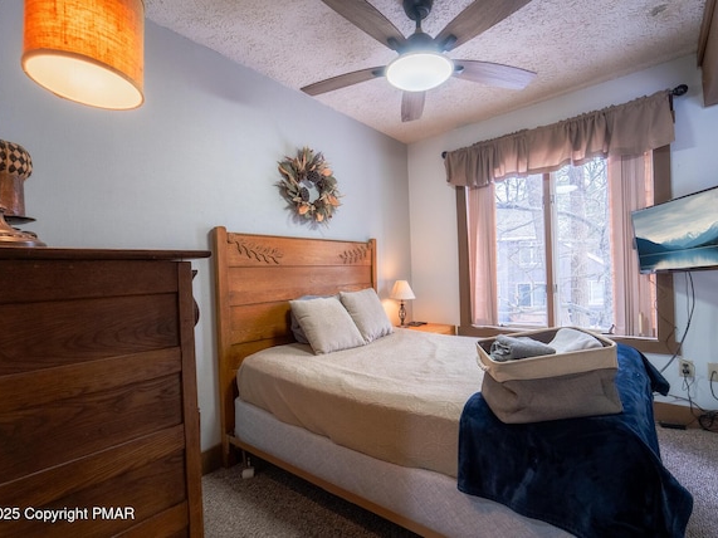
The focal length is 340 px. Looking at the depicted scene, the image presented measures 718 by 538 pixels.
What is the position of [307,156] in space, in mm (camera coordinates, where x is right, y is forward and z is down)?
(-414, 2835, -923)

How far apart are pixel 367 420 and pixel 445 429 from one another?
1.20 ft

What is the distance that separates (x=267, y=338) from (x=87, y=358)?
1732mm

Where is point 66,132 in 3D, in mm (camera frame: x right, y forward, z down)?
(-1455, 1786, -680)

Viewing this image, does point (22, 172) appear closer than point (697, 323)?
Yes

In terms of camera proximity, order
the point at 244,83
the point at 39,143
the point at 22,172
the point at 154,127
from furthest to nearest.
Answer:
1. the point at 244,83
2. the point at 154,127
3. the point at 39,143
4. the point at 22,172

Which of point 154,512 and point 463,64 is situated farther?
point 463,64

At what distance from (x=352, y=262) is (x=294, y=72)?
159cm

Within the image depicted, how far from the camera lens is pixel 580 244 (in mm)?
2894

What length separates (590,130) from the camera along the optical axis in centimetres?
270

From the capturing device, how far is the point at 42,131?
1.71m

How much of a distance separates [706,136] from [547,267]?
1400 mm

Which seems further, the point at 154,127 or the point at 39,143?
the point at 154,127

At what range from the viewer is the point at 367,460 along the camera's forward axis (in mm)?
1497

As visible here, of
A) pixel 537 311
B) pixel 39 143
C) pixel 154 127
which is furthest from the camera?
pixel 537 311

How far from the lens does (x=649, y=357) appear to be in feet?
8.32

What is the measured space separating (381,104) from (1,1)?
7.65 ft

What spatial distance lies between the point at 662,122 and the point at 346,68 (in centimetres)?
234

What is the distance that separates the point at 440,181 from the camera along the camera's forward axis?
3758 millimetres

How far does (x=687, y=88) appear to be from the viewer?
2348mm

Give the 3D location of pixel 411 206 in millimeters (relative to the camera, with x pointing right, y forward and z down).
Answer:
(631, 3988, -729)

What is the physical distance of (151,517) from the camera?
860 millimetres

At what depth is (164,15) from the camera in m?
2.03
